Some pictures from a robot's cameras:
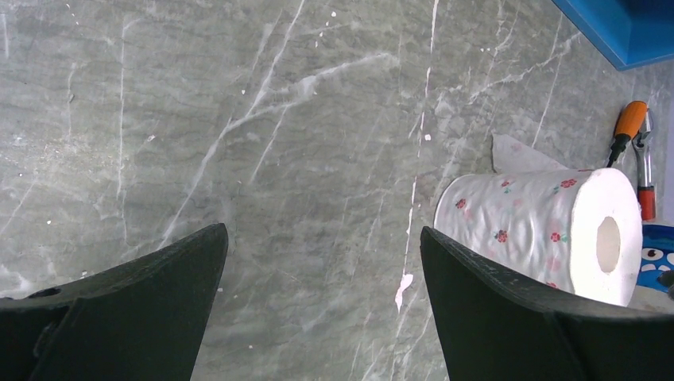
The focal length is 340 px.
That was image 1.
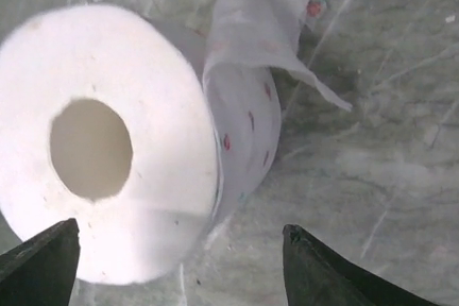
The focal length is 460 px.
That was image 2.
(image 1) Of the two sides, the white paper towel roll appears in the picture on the right.
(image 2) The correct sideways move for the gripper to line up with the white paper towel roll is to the left.
